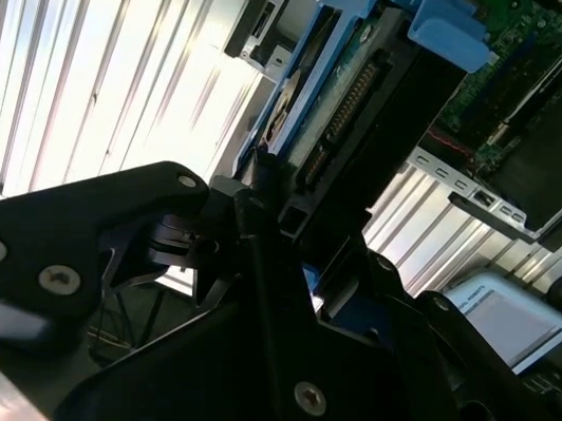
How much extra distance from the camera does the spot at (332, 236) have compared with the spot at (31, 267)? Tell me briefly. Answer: Around 2.5 in deeper.
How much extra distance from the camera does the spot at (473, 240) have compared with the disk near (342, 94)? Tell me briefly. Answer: Around 19.3 in deeper.
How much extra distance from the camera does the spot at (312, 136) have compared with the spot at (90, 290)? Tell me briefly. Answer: Around 2.6 in deeper.
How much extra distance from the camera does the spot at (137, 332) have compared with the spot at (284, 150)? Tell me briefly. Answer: Around 55.8 in deeper.
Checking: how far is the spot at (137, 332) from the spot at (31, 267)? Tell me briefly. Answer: Roughly 65.4 in.
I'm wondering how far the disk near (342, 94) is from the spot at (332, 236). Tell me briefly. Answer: 1.7 in or so.
